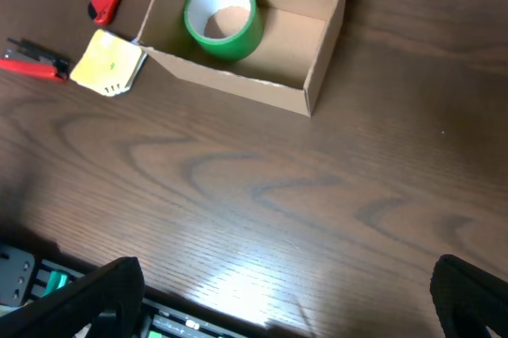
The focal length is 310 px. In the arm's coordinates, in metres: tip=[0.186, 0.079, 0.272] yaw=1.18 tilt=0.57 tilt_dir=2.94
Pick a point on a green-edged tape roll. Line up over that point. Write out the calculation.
Green-edged tape roll: at (232, 47)
Going straight down, the gripper lands at: (313, 226)
Error right in the image: about -0.094 m
Error up in the image: about 0.212 m
Image right, in the arm's axes = (cos(yaw), sin(yaw)) = (cos(1.18), sin(1.18)) = (0.381, 0.925)
Image up, in the arm's axes = (-sin(yaw), cos(yaw)) = (-0.925, 0.381)
Move = error right * image right + error up * image up = -0.094 * (0.381, 0.925) + 0.212 * (-0.925, 0.381) = (-0.232, -0.006) m
Goal = tip + move = (0.186, 0.079) + (-0.232, -0.006) = (-0.046, 0.073) m
Length of the move = sqrt((-0.232)^2 + (-0.006)^2) = 0.232 m
Lined up before the move (within 0.02 m)? 0.232 >= 0.02, so no
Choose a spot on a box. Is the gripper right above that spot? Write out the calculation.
Box: at (274, 73)
Going straight down, the gripper lands at: (313, 226)
Error right in the image: about -0.051 m
Error up in the image: about 0.197 m
Image right, in the arm's axes = (cos(yaw), sin(yaw)) = (cos(1.18), sin(1.18)) = (0.381, 0.925)
Image up, in the arm's axes = (-sin(yaw), cos(yaw)) = (-0.925, 0.381)
Move = error right * image right + error up * image up = -0.051 * (0.381, 0.925) + 0.197 * (-0.925, 0.381) = (-0.202, 0.028) m
Goal = tip + move = (0.186, 0.079) + (-0.202, 0.028) = (-0.016, 0.107) m
Length of the move = sqrt((-0.202)^2 + 0.028^2) = 0.204 m
Lined up (within 0.02 m)? 0.204 >= 0.02, so no
